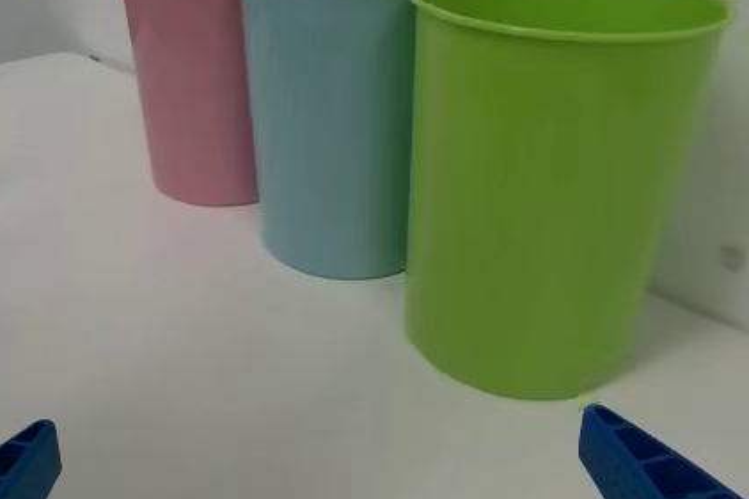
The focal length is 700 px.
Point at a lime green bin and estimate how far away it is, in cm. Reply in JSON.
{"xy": [545, 153], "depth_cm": 33.8}
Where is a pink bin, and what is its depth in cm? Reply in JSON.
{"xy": [181, 0], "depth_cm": 53.2}
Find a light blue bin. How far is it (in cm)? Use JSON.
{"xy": [331, 55], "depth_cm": 43.9}
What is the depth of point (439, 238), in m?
0.405
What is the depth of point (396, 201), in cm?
50.2
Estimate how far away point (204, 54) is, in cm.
55.4
